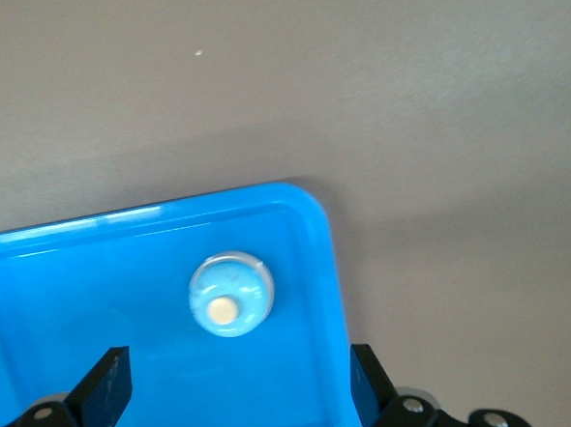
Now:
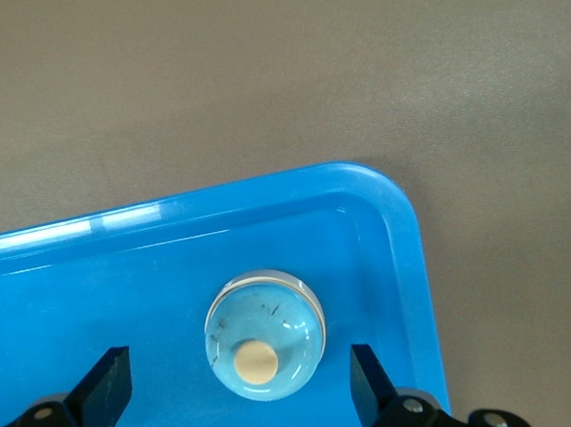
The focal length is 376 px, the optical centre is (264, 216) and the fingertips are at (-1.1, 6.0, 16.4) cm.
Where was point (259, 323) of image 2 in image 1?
[226, 286]
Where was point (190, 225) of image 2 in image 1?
[178, 222]
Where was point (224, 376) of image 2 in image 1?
[201, 321]
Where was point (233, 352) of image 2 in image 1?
[208, 305]
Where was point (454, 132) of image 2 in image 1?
[359, 161]
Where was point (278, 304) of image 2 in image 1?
[238, 275]
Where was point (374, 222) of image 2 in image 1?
[301, 223]
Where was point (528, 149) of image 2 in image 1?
[408, 173]
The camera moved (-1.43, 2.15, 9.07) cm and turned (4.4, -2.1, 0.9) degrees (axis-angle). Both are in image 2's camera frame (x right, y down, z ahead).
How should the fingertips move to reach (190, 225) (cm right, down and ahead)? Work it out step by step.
Match in image 1: (178, 222)
Lens distortion: small
Corrected for the turn = (178, 222) rotated by (-4.4, 2.1, -0.9) degrees = (192, 252)
Disparity in y = 252 - 225 = 27 px
Pixels from centre = 252 - 216 = 36 px
Depth = (focal length × move down - pixels from centre × move ahead) / disparity = (376 × 2.15 - 36 × 9.07) / 27 = (808.4 - 326.52) / 27 = 481.88 / 27 = 17.8 cm
Right of the camera = (x - centre x) × depth / focal length = (190 - 264) × 17.8 / 376 = -3.5 cm
Down from the camera = (y - centre y) × depth / focal length = (225 - 216) × 17.8 / 376 = 0.4 cm
Offset = (right, down, depth) - fingertips = (-3.5, 0.4, 17.8) - (-1.1, 6.0, 16.4) = (-2.4, -5.6, 1.4) cm
Between the fingers? no
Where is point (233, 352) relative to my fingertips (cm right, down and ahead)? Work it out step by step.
Match in image 1: (208, 305)
Lens distortion: small
Corrected for the turn = (208, 305) rotated by (-4.4, 2.1, -0.9) degrees = (223, 336)
Disparity in y = 336 - 352 = -16 px
Pixels from centre = 336 - 216 = 120 px
Depth = (focal length × move down - pixels from centre × move ahead) / disparity = (376 × 2.15 - 120 × 9.07) / (-16) = (808.4 - 1088.4) / (-16) = -280 / (-16) = 17.5 cm
Right of the camera = (x - centre x) × depth / focal length = (233 - 264) × 17.5 / 376 = -1.4 cm
Down from the camera = (y - centre y) × depth / focal length = (352 - 216) × 17.5 / 376 = 6.3 cm
Offset = (right, down, depth) - fingertips = (-1.4, 6.3, 17.5) - (-1.1, 6.0, 16.4) = (-0.3, 0.3, 1.1) cm
Between the fingers? maybe
